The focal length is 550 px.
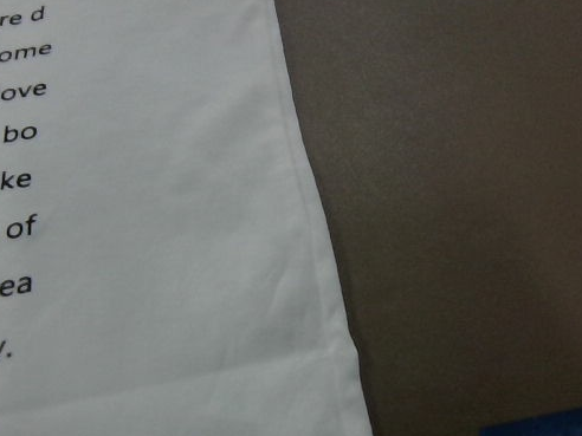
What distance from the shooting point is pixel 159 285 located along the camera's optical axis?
0.189 metres

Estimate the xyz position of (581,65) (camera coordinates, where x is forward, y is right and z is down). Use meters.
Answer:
(0.224, 0.117, -0.061)

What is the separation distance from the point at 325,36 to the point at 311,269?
0.110m

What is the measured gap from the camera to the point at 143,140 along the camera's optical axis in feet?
0.715

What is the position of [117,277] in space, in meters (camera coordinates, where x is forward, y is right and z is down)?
(0.191, -0.061, 0.021)

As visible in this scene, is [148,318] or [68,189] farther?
[68,189]

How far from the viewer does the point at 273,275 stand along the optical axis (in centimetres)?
18.7

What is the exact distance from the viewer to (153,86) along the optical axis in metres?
0.231

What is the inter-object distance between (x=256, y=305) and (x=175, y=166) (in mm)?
66

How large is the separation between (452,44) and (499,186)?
0.070 meters

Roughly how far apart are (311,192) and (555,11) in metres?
0.136

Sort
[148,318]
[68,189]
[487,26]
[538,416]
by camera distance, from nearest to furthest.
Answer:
[538,416] < [148,318] < [68,189] < [487,26]

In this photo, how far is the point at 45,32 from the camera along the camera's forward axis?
0.249 metres

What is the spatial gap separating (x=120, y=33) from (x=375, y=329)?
0.171 meters

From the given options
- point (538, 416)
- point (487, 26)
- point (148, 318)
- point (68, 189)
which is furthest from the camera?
point (487, 26)

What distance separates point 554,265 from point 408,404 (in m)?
0.070

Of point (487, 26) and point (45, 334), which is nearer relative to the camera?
point (45, 334)

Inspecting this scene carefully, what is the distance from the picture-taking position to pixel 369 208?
0.653ft

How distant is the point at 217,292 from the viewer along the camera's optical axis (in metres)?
0.186

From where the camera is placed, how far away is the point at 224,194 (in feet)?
0.669

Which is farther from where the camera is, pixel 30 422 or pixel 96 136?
pixel 96 136

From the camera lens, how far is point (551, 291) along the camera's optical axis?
0.594ft

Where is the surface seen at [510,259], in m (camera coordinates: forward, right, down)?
(0.187, 0.075, 0.014)
